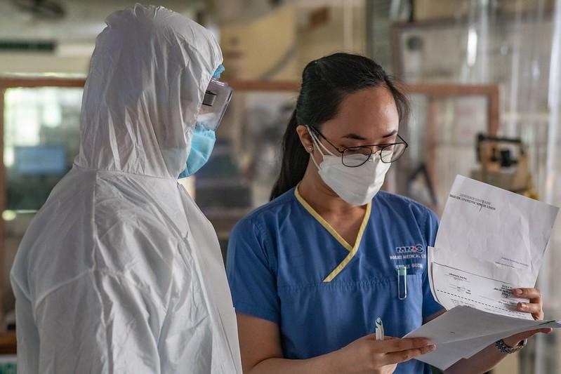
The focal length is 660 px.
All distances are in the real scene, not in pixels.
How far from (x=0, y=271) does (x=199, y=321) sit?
1.44 metres

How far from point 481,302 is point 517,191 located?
1.12m

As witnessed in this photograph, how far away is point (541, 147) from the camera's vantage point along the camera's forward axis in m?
2.57

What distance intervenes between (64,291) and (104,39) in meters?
0.41

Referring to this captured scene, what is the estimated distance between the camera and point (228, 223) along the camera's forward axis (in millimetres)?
2455

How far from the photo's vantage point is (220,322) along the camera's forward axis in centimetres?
104

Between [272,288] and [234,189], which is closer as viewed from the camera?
[272,288]

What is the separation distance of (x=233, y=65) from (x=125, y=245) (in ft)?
15.6

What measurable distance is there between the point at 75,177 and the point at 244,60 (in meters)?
5.02

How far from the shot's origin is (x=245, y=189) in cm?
276

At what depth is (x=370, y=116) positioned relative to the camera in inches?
50.6

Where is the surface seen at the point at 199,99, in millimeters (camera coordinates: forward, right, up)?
(1043, -128, 140)

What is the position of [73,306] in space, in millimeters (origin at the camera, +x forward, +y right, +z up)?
(854, -270, -157)

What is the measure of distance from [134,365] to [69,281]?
0.14m

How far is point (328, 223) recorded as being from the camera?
4.47 ft

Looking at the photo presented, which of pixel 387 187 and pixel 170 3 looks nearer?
pixel 387 187

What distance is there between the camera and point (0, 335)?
2.18 m

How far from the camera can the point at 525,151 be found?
2303mm

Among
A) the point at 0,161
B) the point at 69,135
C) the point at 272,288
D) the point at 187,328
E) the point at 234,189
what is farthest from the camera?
the point at 69,135

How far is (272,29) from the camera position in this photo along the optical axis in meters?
6.03

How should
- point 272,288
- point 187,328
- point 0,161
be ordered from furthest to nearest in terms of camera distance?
point 0,161 > point 272,288 > point 187,328

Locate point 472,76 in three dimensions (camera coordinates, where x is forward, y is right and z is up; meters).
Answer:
(2.92, 0.86, 0.49)
